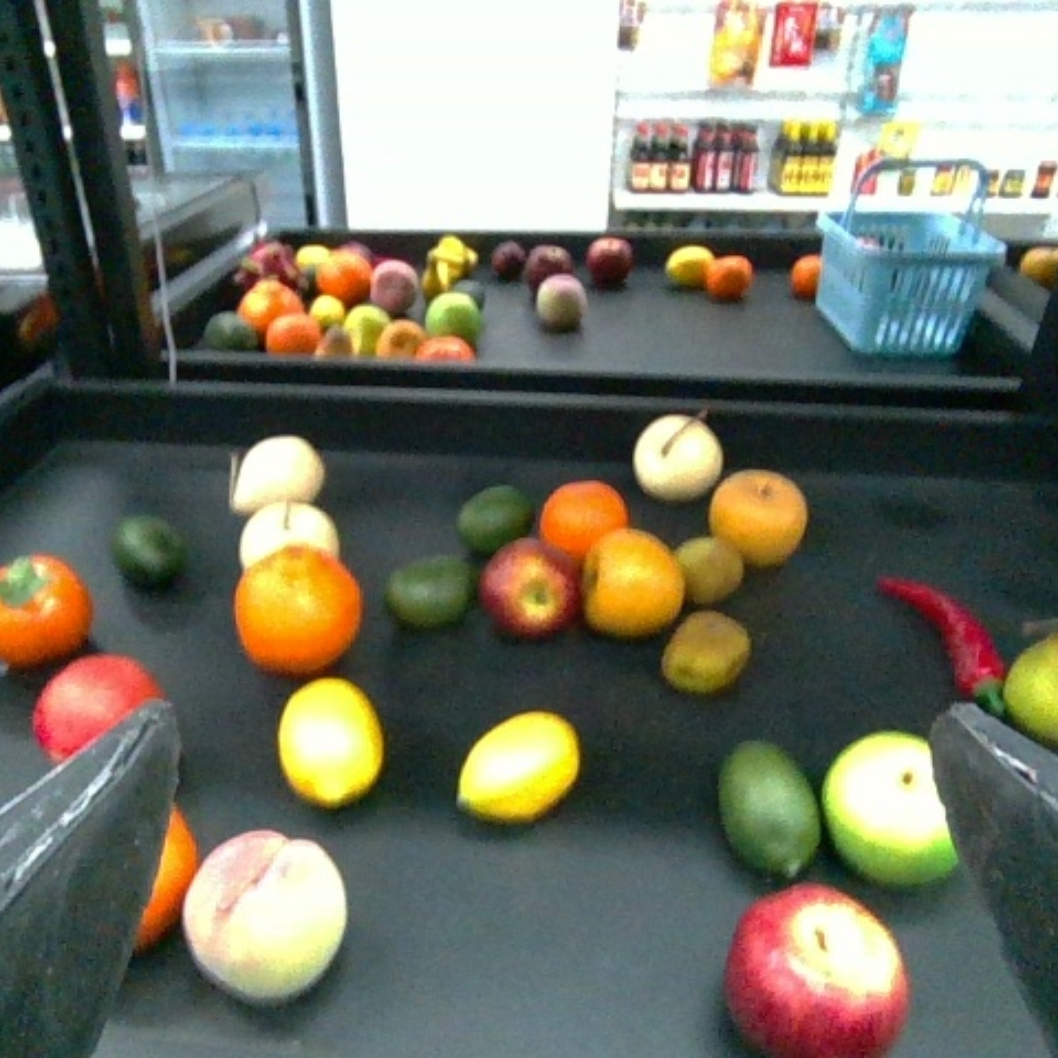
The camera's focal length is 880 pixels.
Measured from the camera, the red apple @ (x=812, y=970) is 15.9in away.
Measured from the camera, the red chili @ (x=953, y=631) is 28.0in away.
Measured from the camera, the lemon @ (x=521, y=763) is 22.1in away.
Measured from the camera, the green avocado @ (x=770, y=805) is 20.8in away.
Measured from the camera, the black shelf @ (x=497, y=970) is 19.0in away.
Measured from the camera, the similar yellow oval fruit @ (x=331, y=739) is 22.6in away.
